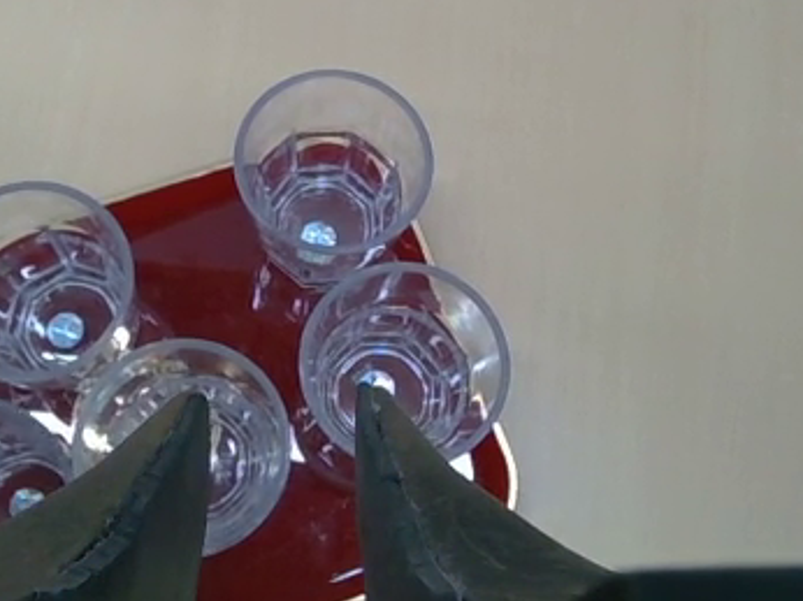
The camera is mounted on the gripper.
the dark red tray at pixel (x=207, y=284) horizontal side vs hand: left
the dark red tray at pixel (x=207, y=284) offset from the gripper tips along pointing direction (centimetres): 14.8
